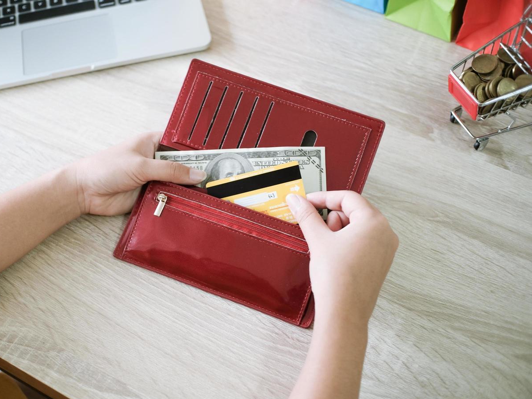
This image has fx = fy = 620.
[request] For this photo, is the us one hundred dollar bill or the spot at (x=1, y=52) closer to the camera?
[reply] us one hundred dollar bill
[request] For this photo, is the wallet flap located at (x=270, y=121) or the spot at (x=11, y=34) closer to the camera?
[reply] wallet flap located at (x=270, y=121)
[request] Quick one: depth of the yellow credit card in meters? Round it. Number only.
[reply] 0.54
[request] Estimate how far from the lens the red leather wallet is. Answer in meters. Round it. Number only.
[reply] 0.53
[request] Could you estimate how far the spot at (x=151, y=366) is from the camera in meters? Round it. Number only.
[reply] 0.52
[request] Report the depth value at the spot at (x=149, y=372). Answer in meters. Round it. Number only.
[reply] 0.52
